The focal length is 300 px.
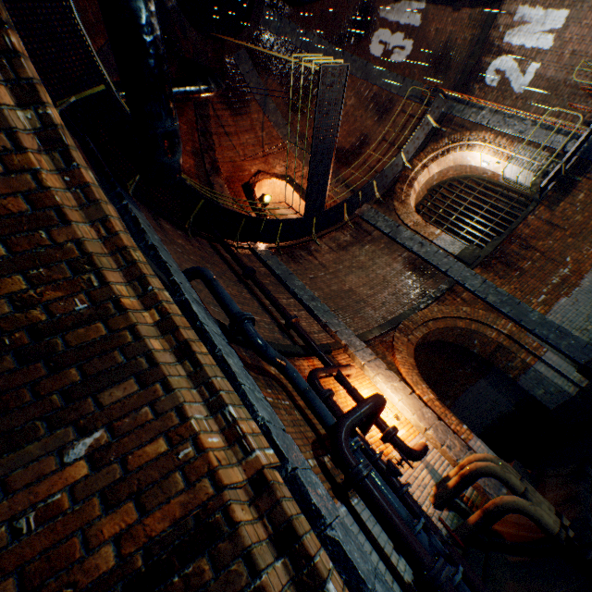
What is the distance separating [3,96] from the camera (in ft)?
4.21

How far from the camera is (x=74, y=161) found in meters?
1.63

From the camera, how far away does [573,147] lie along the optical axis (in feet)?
29.1

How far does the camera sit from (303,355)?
21.2ft

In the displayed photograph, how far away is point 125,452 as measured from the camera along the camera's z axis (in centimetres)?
133

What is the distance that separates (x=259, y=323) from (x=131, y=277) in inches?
186

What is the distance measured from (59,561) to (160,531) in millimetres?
344

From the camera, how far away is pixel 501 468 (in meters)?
4.45

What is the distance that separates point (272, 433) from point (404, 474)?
4.08m

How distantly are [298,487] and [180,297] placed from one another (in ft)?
6.90

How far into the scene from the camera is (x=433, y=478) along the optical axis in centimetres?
546

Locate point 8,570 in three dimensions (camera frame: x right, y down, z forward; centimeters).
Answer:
(-103, 98, 106)

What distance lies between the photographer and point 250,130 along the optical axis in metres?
13.9

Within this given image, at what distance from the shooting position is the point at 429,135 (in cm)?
1264

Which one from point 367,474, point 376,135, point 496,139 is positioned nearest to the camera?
point 367,474

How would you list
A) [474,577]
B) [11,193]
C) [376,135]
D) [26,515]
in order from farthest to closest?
[376,135]
[474,577]
[11,193]
[26,515]

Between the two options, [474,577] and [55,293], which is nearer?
[55,293]

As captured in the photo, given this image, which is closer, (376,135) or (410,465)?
(410,465)

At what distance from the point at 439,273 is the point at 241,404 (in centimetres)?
1044

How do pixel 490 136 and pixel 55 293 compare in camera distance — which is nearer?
pixel 55 293

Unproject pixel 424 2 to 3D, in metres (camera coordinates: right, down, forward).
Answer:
(5.04, -11.57, 11.66)

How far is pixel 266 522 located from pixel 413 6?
1717 centimetres

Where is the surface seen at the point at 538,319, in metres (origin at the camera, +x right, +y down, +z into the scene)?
(7.38, 0.72, 8.99)
